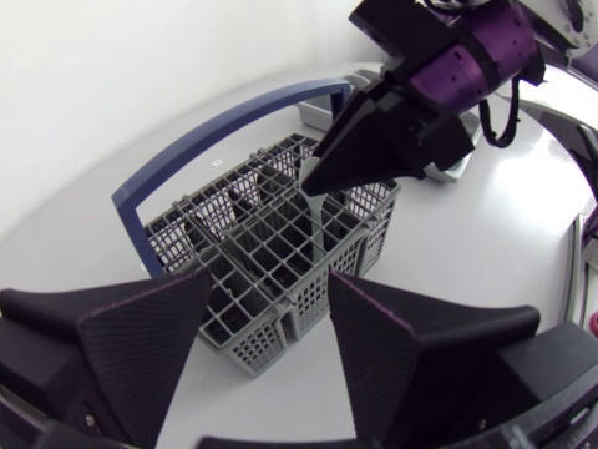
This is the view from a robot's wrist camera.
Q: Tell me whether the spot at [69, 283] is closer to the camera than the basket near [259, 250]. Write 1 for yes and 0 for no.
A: 0
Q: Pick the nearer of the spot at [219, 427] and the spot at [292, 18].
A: The spot at [219, 427].
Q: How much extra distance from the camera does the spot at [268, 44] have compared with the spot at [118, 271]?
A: 39.3 centimeters behind.
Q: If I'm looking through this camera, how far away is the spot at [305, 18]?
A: The spot at [305, 18] sits about 77.4 centimeters away.
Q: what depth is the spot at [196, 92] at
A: Maybe 66.5 centimeters.
